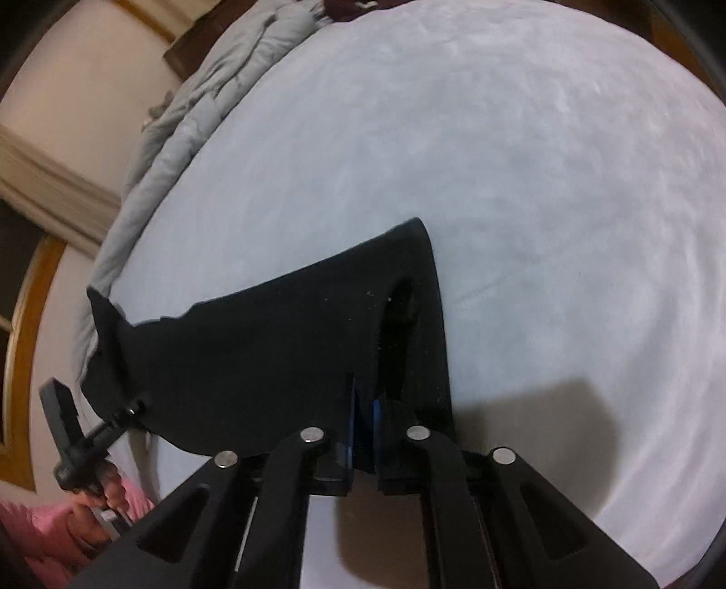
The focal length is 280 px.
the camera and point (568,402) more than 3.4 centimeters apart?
Yep.
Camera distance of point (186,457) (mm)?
198 millimeters.
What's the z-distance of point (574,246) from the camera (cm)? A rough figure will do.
10 centimeters.
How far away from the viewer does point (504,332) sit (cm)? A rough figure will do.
11 centimeters.
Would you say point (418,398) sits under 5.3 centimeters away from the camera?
Nope.
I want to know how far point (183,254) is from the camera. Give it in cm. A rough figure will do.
36 centimeters.
